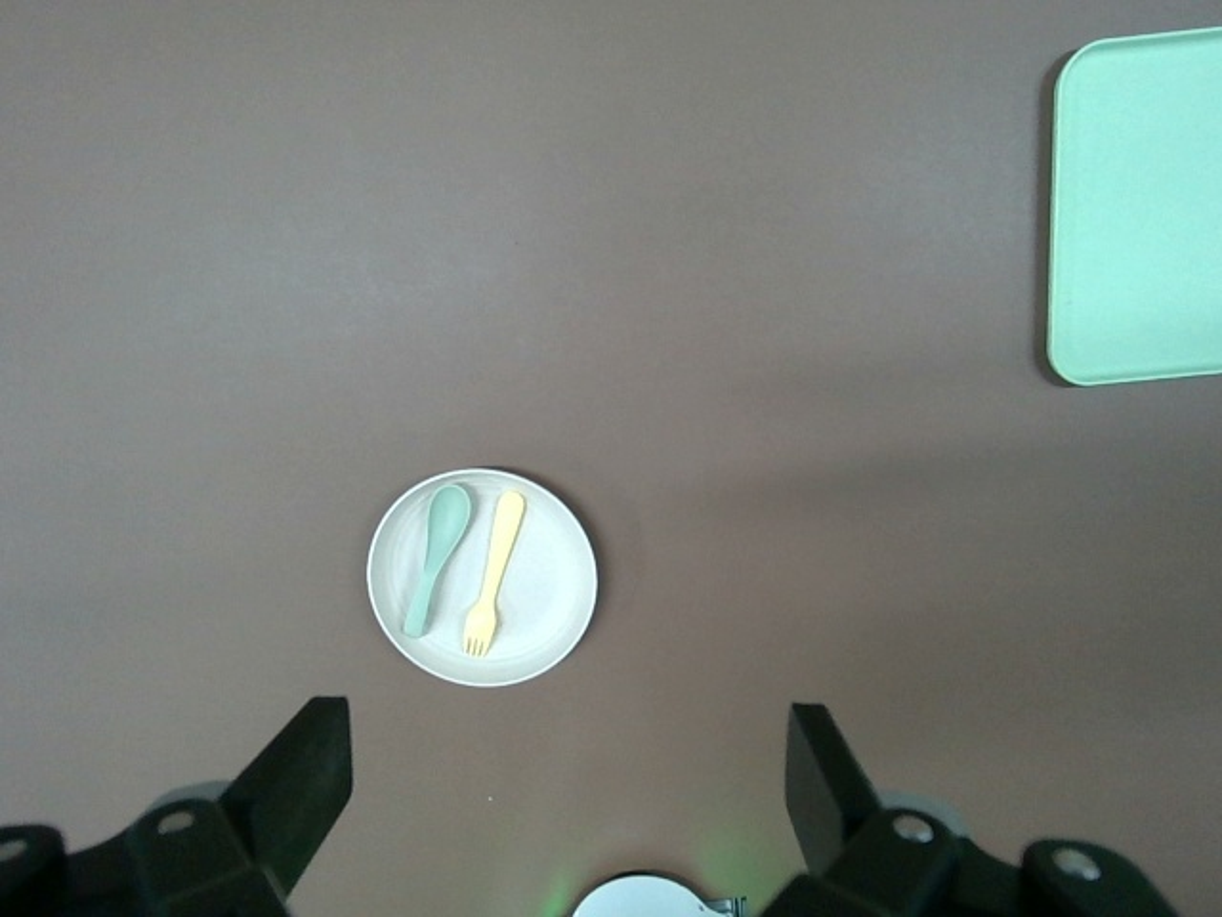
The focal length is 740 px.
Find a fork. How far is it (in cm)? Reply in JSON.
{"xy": [482, 619], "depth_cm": 66.0}
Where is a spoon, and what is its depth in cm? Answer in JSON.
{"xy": [451, 505], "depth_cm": 63.7}
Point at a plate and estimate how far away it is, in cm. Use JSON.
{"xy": [548, 591], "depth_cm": 66.1}
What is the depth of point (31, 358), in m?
0.623
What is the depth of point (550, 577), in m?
0.659
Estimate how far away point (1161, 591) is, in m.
0.663
